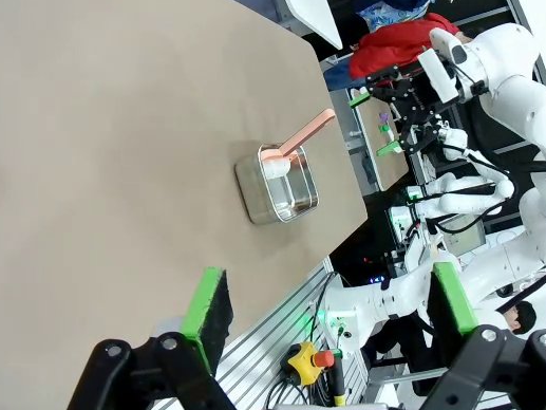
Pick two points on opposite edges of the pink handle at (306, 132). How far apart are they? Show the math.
True size ~ 11.1 cm
Edge pixels: (281, 153), (333, 110)
Apparent size = sqrt((333 - 281)**2 + (153 - 110)**2) = 67 px
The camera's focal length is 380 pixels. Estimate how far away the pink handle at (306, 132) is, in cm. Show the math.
Distance = focal length * true size / apparent size = 380 * 11.1 / 67 = 63.0 cm
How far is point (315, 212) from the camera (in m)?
0.831
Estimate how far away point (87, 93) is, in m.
0.358
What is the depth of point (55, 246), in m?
0.280
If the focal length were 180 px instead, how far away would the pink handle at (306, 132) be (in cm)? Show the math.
Distance = focal length * true size / apparent size = 180 * 11.1 / 67 = 29.8 cm
